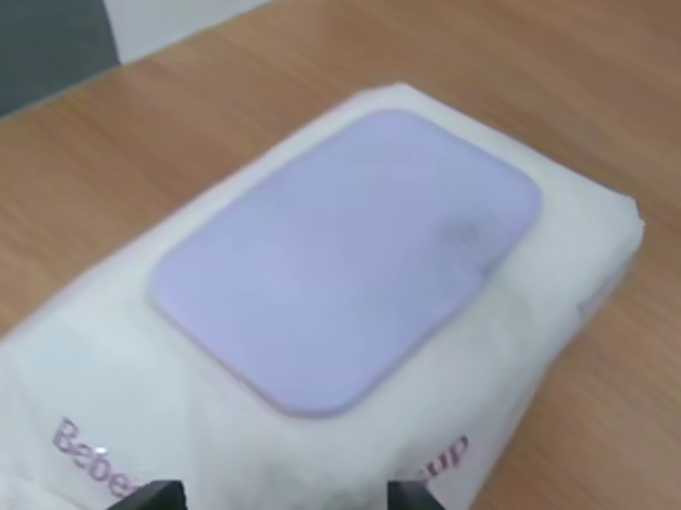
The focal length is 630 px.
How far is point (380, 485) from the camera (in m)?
0.141
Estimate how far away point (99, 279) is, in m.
0.165
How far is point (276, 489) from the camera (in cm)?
14.0
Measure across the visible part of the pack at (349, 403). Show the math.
True size ≈ 11.9 cm
Edges: (123, 248), (477, 491)
Apparent size = √((477 - 123)² + (491 - 248)²) = 429 px
